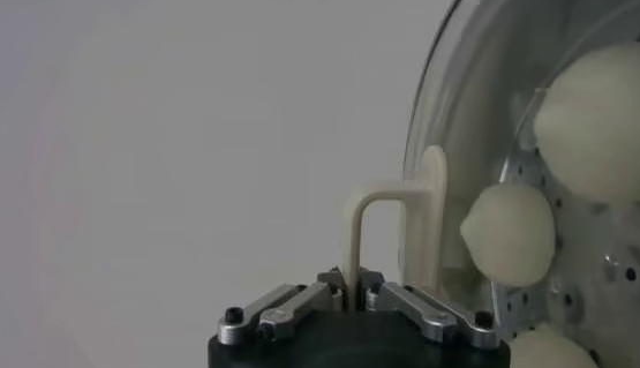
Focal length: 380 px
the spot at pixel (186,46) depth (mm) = 448
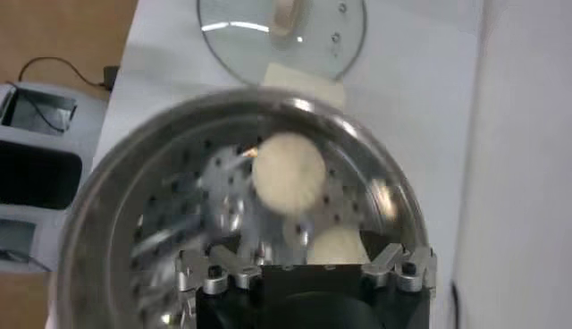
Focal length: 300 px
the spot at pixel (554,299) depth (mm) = 332
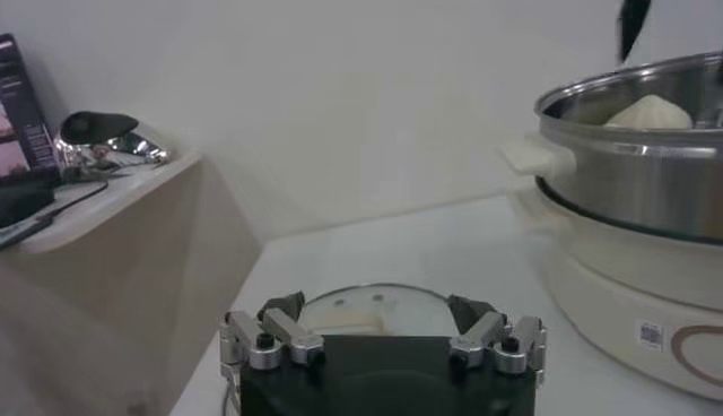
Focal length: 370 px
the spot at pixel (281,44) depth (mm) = 614
